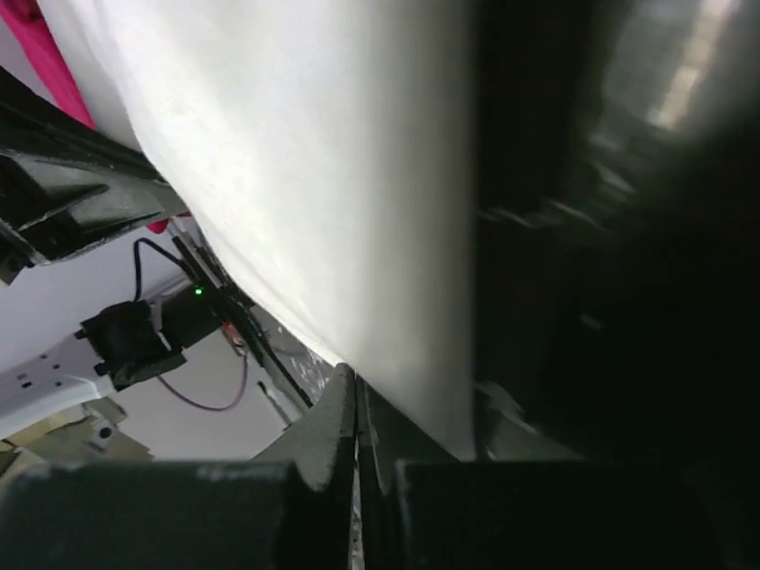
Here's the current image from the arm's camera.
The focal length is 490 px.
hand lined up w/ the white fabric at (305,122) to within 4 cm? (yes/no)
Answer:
No.
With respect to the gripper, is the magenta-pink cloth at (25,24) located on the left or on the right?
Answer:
left
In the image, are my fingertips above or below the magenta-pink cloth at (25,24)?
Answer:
Below.
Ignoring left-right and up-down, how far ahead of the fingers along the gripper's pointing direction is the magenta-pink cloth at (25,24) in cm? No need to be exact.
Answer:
31
